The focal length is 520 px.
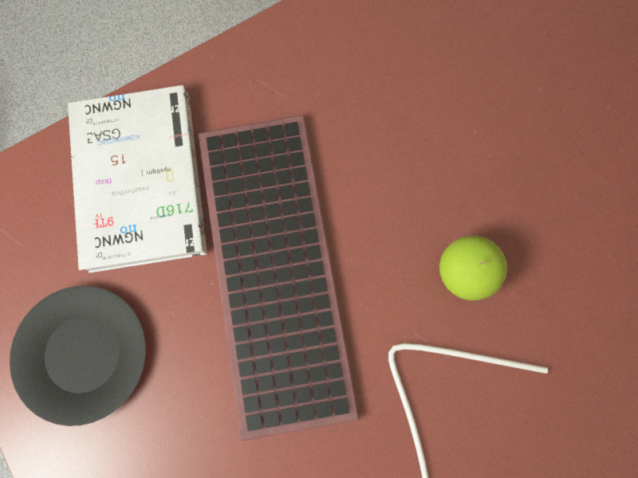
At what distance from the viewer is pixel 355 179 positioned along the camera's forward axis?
62.0 cm

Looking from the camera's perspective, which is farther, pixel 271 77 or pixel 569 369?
pixel 271 77

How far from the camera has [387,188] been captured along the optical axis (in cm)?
61.7

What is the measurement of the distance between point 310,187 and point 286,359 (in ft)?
0.650

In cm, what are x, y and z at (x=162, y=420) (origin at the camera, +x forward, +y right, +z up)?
(57.3, -17.4, -20.1)

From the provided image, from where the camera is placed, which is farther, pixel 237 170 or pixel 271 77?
pixel 271 77

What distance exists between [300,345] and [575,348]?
12.08 inches

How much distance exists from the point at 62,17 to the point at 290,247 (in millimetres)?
1600

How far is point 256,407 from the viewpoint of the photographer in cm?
55.7

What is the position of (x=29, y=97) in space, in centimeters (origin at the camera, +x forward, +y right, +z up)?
(168.2, -94.5, 46.1)

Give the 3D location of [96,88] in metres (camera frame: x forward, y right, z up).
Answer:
(1.682, -0.726, 0.490)

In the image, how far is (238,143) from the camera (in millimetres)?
618

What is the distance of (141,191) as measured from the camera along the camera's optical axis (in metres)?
0.597

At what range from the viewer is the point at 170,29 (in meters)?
1.715

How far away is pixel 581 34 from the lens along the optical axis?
0.648 meters

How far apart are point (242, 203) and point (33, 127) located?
1.384 meters

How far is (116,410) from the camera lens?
0.576m

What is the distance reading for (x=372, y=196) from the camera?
0.615 meters

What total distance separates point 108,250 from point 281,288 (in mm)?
200

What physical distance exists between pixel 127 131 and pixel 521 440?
0.566 m
